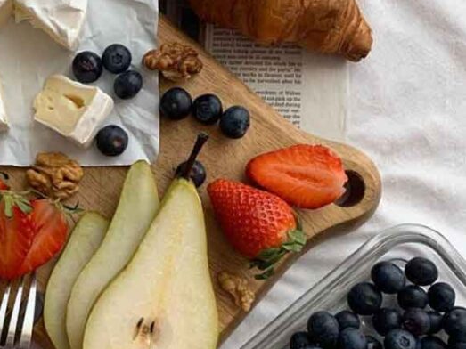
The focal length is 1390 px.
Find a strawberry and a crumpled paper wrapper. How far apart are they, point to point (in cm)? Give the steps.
Strawberry: at (300, 175), depth ≈ 73.4 cm
Crumpled paper wrapper: at (20, 52), depth ≈ 75.8 cm
Gap across the image ≈ 16.3 cm
Depth gap = 75.8 - 73.4 = 2.4 cm
Straight-line distance = √(gap across the image² + depth gap²) = √(16.3² + 2.4²) = 16.5 cm
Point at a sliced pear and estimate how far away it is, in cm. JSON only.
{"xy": [156, 312], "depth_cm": 72.0}
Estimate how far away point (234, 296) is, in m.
0.730
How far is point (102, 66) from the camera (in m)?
0.749
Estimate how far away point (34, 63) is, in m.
0.757
